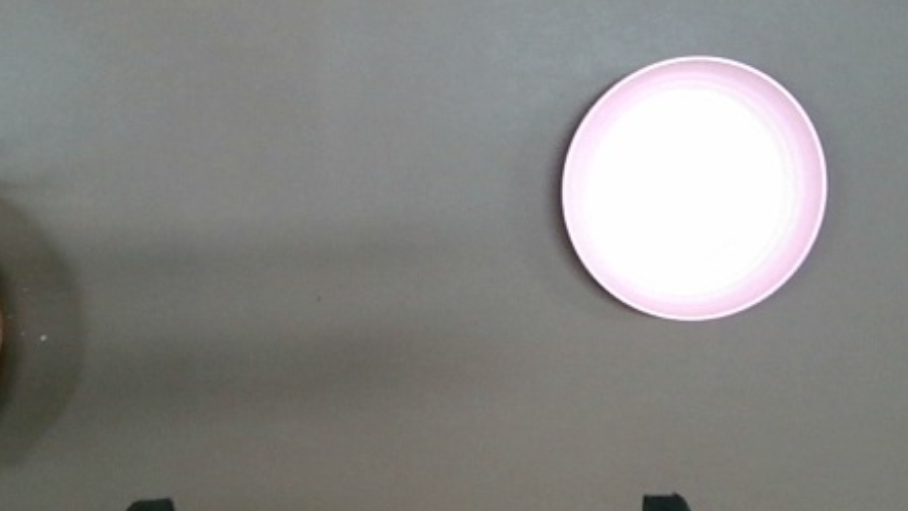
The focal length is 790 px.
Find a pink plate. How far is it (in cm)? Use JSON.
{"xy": [696, 164], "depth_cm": 59.4}
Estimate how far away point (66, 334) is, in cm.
62.5
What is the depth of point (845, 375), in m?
0.622
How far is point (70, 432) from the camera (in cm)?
63.4
